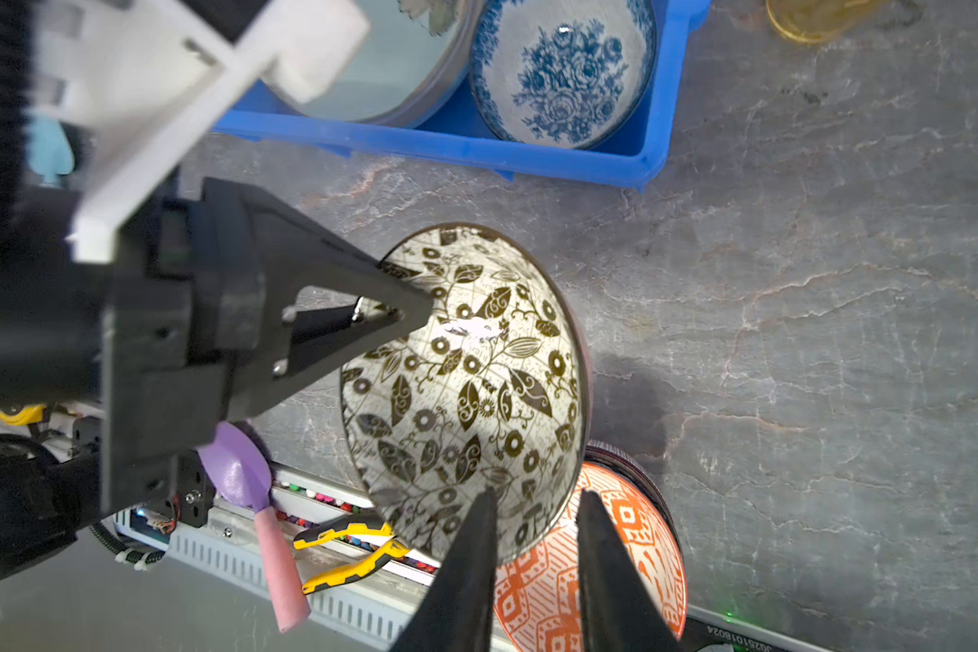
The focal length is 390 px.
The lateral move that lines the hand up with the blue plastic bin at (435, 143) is 55 mm to the left.
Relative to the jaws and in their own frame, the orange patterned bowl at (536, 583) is 2 mm to the right, 189 mm down and 87 mm forward.
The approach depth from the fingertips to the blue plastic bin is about 175 mm.
